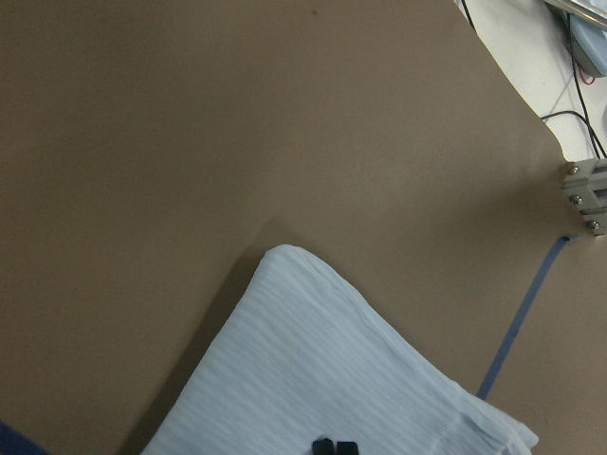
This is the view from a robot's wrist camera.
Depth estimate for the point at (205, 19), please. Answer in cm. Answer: I'd estimate 25.3 centimeters.
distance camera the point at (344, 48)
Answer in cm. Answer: 29.7 centimeters from the camera.
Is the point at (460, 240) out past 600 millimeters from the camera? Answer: No
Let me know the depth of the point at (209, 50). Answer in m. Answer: Approximately 0.253 meters.
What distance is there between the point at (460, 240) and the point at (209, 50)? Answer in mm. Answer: Roughly 218 millimeters.
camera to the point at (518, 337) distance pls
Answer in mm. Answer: 351 millimeters or so.
